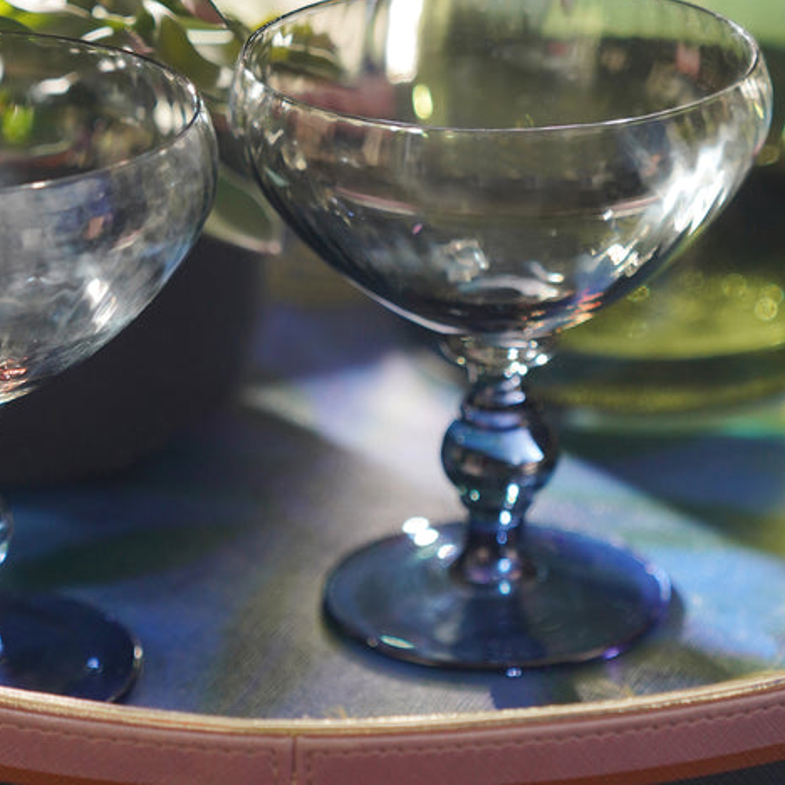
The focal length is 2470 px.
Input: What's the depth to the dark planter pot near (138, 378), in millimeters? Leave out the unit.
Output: 499
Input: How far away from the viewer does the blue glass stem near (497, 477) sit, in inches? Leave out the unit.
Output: 18.4
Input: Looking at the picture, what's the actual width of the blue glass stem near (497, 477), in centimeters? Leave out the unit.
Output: 2.0
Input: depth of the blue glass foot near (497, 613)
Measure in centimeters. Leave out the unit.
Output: 46.9
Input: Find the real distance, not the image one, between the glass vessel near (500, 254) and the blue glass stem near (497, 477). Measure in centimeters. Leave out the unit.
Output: 5.2
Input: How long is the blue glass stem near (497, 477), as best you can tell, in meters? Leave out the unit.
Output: 0.040
